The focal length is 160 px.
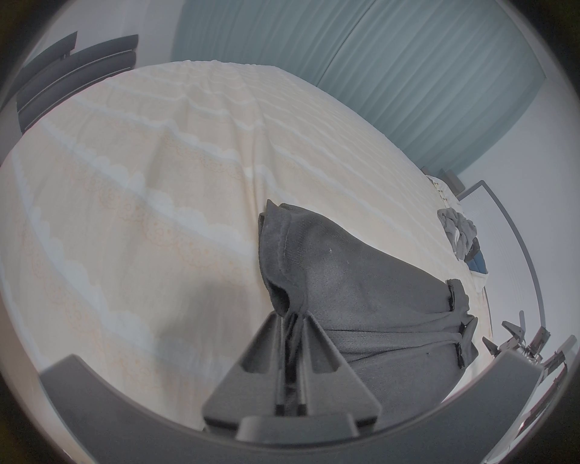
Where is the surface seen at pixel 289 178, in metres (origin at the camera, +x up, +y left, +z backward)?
(0.059, 0.001, -0.168)

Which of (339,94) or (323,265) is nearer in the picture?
(323,265)

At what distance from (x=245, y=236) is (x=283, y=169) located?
0.320 ft

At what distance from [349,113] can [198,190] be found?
87.6 centimetres

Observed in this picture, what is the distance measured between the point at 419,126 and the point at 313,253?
5.694 feet

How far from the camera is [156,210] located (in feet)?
0.295

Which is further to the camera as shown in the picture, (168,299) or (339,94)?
(339,94)

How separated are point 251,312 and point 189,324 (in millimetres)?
38

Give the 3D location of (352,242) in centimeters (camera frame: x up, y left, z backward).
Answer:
(-1.1, -6.8, -16.2)

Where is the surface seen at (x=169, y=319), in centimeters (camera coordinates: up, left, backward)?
(-4.9, 6.7, -6.7)

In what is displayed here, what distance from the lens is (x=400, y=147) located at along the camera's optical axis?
1.210 metres

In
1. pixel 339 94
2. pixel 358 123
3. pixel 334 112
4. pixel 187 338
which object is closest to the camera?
pixel 187 338

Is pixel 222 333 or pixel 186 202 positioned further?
pixel 186 202

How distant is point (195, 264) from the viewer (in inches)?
3.49

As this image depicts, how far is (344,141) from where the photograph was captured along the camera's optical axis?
0.328 m

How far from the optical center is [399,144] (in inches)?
46.91

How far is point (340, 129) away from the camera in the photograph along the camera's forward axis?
1.251ft

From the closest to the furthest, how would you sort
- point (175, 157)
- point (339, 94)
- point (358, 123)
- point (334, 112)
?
point (175, 157), point (334, 112), point (358, 123), point (339, 94)

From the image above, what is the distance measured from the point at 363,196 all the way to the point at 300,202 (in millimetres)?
131

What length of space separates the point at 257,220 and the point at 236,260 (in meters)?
0.037

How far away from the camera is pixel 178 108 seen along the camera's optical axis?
14.5 centimetres

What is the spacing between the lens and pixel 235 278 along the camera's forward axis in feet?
0.315

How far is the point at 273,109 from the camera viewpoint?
25.5 cm
